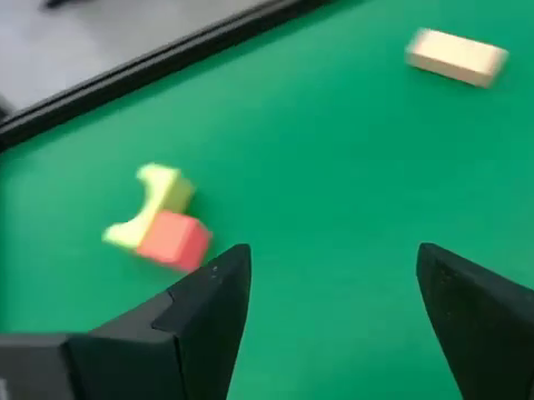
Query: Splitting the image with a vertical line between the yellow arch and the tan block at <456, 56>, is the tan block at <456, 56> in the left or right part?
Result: right
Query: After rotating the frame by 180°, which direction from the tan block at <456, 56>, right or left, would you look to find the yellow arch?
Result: right
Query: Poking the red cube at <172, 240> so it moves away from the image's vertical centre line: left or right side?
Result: right
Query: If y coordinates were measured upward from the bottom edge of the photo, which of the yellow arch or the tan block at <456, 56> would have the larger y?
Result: the tan block
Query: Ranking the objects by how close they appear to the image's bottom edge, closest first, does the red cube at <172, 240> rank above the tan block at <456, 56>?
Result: yes
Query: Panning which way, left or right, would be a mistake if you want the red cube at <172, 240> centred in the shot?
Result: right
